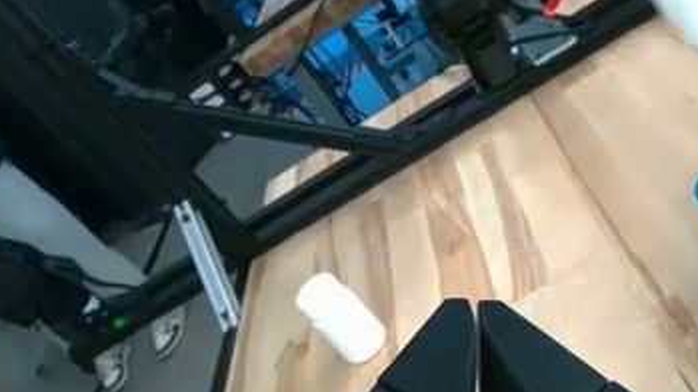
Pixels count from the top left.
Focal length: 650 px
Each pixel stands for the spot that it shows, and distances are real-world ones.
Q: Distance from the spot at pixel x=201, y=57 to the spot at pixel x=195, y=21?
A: 16.3 cm
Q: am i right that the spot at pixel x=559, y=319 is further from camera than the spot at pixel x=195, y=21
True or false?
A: False
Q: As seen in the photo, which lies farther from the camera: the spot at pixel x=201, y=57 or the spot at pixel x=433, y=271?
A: The spot at pixel x=201, y=57
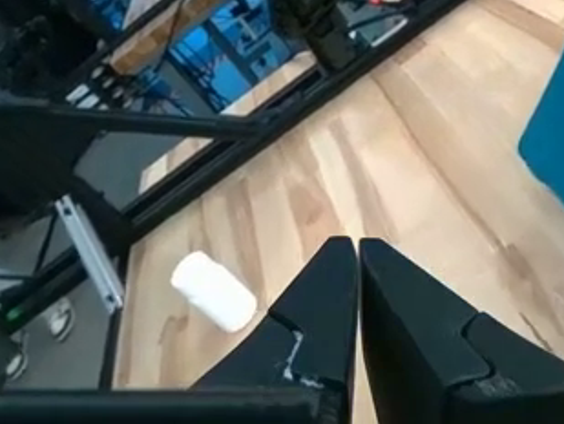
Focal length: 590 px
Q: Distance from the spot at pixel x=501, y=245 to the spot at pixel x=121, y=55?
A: 149.6 cm
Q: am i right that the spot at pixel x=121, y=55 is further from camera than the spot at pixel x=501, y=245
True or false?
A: True
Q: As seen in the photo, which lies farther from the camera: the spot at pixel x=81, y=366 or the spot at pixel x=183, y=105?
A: The spot at pixel x=183, y=105
